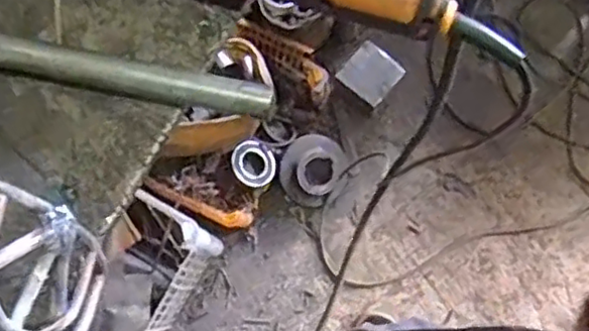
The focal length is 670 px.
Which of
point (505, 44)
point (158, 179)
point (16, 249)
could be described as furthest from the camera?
point (158, 179)

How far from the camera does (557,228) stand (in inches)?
50.92

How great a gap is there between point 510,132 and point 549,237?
21.8 cm

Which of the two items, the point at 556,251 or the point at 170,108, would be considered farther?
the point at 556,251

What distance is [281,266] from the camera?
1302mm

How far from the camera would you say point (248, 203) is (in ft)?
4.17

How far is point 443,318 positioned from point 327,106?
0.47 meters

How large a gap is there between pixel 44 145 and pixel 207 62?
0.12 meters

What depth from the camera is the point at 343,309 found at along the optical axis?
127.6cm

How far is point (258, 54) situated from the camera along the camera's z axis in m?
1.19

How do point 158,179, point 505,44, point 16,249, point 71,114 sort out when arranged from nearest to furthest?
point 16,249
point 505,44
point 71,114
point 158,179

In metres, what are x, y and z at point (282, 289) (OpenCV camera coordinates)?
(-0.022, 0.239, 1.293)

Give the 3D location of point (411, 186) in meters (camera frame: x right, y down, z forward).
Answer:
(0.234, 0.041, 1.324)

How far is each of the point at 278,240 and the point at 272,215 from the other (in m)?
0.05

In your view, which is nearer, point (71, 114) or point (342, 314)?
point (71, 114)

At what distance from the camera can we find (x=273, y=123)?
1.32m

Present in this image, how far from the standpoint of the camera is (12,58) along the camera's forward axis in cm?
44.4

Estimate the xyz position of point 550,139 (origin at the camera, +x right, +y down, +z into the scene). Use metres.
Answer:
(0.505, -0.051, 1.309)

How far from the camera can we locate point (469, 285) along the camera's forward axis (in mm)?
1286

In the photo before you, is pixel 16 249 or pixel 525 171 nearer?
pixel 16 249

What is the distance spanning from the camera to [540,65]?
4.282 feet

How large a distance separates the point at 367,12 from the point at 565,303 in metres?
1.03

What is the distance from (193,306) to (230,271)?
9.6 cm
